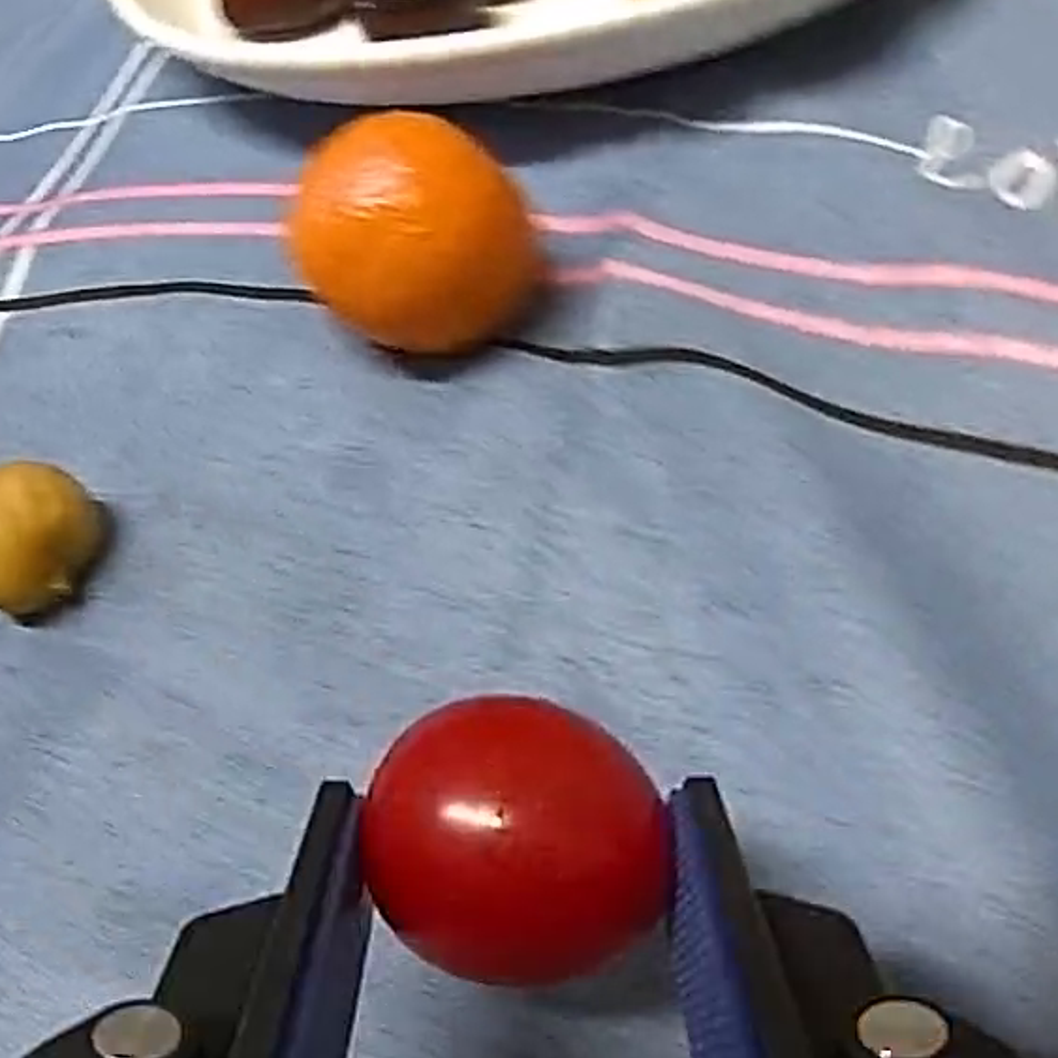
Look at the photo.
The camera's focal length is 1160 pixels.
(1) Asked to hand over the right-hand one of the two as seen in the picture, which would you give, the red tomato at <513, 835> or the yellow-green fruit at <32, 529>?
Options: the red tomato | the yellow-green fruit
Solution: the red tomato
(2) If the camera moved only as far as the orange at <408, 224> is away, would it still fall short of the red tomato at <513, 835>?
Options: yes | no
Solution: no
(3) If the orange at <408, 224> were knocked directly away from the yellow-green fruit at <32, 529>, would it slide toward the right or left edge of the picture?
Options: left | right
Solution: right
